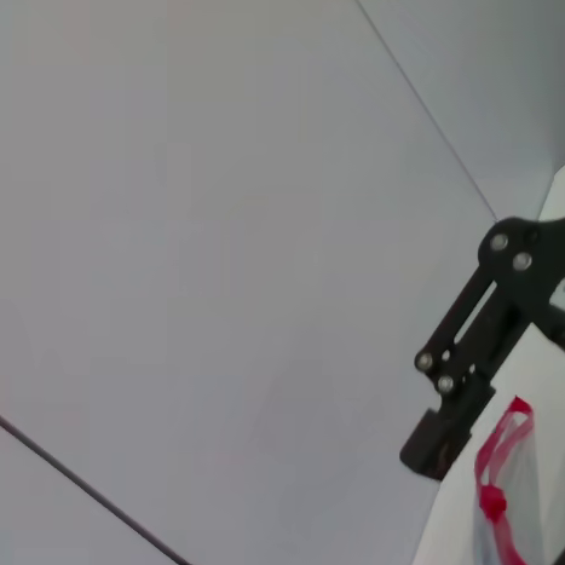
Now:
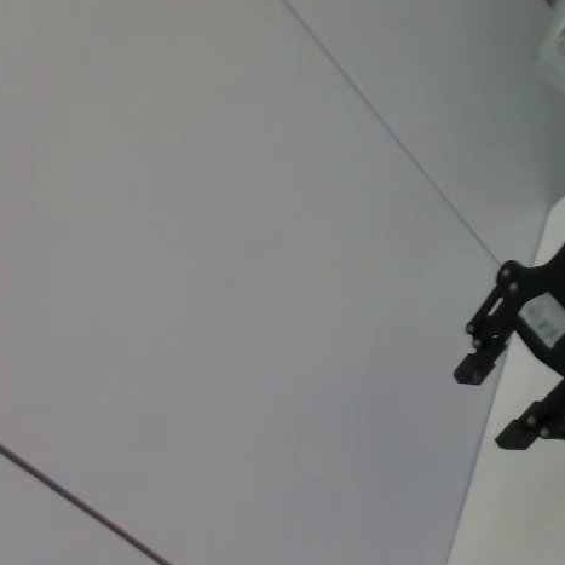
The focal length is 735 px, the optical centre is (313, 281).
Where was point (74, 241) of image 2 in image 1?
[39, 141]
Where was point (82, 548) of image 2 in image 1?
[28, 487]
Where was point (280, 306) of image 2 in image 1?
[268, 241]
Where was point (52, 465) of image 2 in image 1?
out of view
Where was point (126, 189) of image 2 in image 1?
[103, 90]
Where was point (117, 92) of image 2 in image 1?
out of view
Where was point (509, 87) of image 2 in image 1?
[525, 36]
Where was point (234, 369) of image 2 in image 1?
[213, 305]
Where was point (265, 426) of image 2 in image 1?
[243, 370]
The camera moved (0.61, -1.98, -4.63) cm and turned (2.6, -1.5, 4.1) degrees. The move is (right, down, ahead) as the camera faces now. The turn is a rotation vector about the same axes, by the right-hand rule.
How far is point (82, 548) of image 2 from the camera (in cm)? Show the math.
In image 1: (28, 487)
Lens distortion: small
Without the rotation = (28, 487) rotated by (-2.6, 1.5, -4.1) degrees = (63, 541)
Shift in x = 63 - 82 = -19 px
Pixels from centre = 63 - 313 = -250 px
Depth = (focal length * move right - pixels from centre * move ahead) / shift = (735 * 0.61 - (-250) * (-4.63)) / (-19) = (448.35 - 1157.5) / (-19) = -709.15 / (-19) = 37.3 cm
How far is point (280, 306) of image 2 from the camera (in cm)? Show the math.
In image 1: (268, 241)
Lens distortion: small
Without the rotation = (268, 241) rotated by (-2.6, 1.5, -4.1) degrees = (286, 277)
Shift in y = 277 - 306 = -29 px
Pixels from centre = 277 - 281 = -4 px
Depth = (focal length * move down - pixels from centre * move ahead) / shift = (735 * (-1.98) - (-4) * (-4.63)) / (-29) = (-1455.3 - 18.52) / (-29) = -1473.82 / (-29) = 50.8 cm
